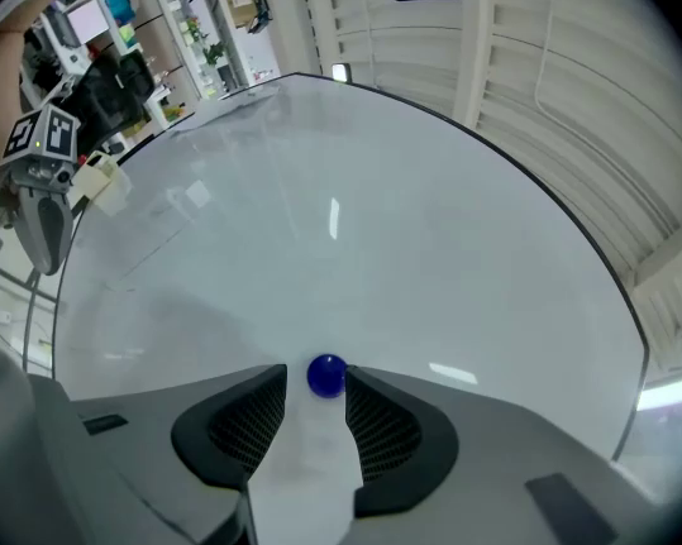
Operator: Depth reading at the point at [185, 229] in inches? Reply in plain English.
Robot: Maybe 7.5 in.
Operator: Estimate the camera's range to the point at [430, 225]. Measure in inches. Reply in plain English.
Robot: Somewhere near 7.0 in.
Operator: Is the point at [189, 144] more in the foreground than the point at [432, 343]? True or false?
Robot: false
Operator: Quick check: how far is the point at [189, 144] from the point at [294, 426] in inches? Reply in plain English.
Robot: About 21.3 in.
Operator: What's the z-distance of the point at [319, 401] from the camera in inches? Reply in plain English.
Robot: 4.7 in, roughly.
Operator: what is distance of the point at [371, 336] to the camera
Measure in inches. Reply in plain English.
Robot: About 5.5 in.
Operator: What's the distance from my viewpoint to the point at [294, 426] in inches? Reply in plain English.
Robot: 4.4 in, roughly.
